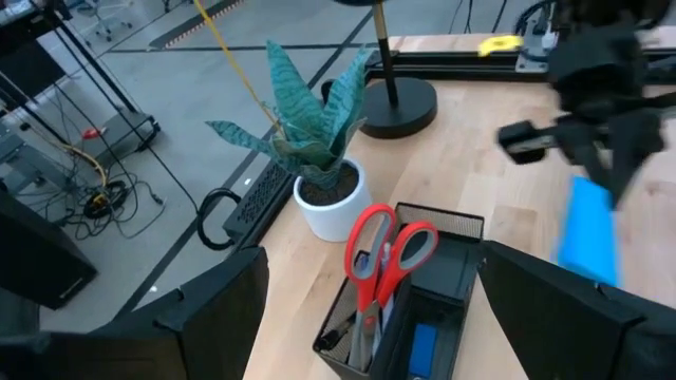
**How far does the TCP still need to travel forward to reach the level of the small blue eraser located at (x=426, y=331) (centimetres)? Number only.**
19.2

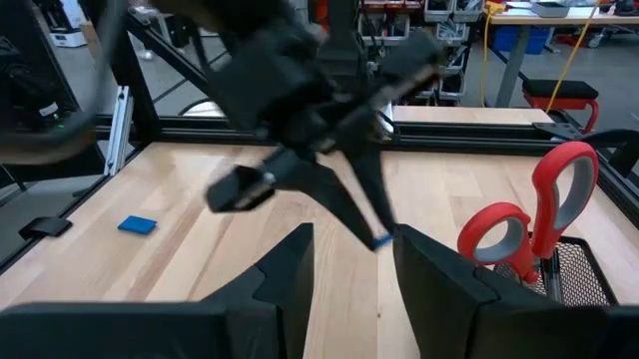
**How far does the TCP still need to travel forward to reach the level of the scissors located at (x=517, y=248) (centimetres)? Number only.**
6.3

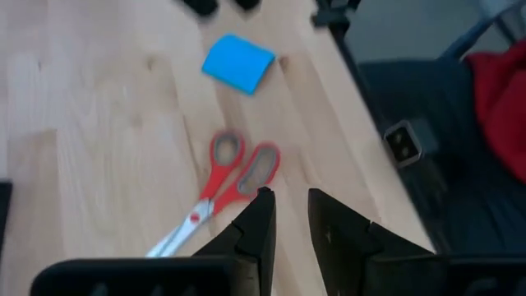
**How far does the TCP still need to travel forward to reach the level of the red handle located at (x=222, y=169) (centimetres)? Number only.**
17.8

